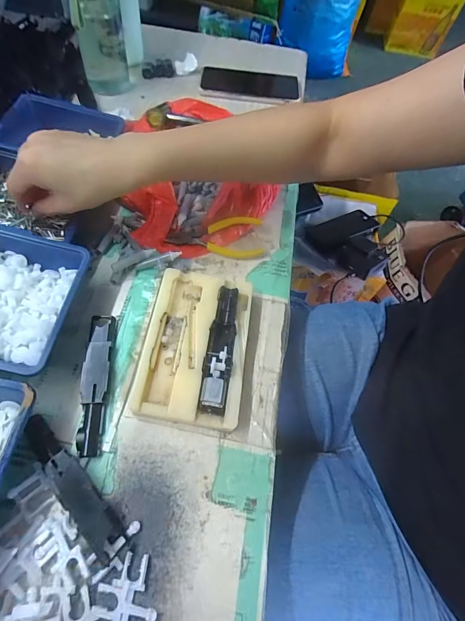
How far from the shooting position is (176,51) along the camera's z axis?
1.998ft

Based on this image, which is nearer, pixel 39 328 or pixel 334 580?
pixel 39 328

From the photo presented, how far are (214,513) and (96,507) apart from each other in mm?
86

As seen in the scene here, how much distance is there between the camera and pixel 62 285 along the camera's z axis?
29.9 cm

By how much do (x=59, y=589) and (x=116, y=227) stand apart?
1.002 ft

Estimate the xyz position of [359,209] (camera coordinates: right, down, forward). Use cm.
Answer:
(30.4, -24.8, 83.1)

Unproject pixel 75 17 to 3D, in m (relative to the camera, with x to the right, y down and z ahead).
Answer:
(-0.198, -0.370, 0.388)

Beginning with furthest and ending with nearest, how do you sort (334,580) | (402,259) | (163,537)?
(402,259) → (334,580) → (163,537)

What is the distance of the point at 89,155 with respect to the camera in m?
0.263

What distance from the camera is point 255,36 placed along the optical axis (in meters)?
1.501

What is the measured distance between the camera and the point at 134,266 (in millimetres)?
346

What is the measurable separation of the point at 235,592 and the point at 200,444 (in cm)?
9.5

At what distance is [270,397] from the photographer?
1.027 ft

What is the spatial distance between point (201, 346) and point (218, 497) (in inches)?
4.59

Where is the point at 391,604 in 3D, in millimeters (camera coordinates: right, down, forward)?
(130, 242, 313)

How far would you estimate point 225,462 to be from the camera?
0.929ft

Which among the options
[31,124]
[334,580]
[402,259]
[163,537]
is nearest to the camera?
[163,537]

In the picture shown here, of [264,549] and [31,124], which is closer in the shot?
[264,549]

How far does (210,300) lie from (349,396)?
19.1cm

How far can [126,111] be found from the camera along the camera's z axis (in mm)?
460

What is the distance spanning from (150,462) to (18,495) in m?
0.096

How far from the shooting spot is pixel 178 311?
0.321 m

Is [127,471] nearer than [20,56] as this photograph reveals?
Yes
